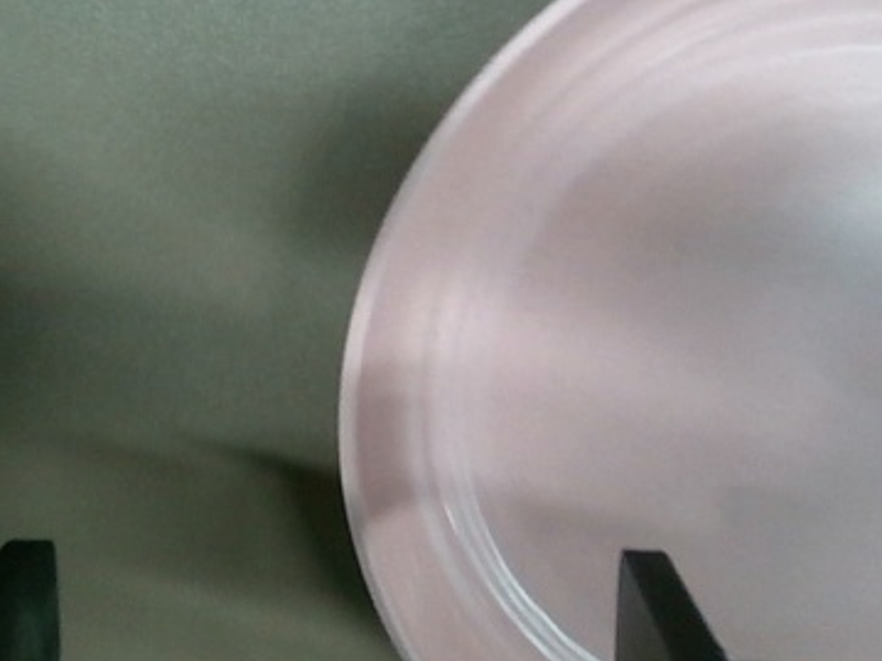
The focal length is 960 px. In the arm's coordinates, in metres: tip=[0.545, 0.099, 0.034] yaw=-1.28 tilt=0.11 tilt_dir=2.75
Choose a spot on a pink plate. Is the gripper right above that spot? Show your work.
Pink plate: pixel (770, 278)
Spot straight below the gripper: (351, 549)
Gap right in the picture ≈ 0.081 m
Gap up in the picture ≈ 0.049 m
Picture right, in the arm's axes = (cos(yaw), sin(yaw)) = (cos(-1.28), sin(-1.28)) = (0.287, -0.958)
Picture up, in the arm's axes = (-sin(yaw), cos(yaw)) = (0.958, 0.287)
Move = gap right · picture right + gap up · picture up = 0.081 · (0.287, -0.958) + 0.049 · (0.958, 0.287) = (0.070, -0.064) m
Target = tip + move = (0.545, 0.099) + (0.070, -0.064) = (0.615, 0.035) m
Length of the move = √(0.070² + (-0.064)²) = 0.095 m
Lined up (within 0.02 m)? 0.095 ≥ 0.02, so no
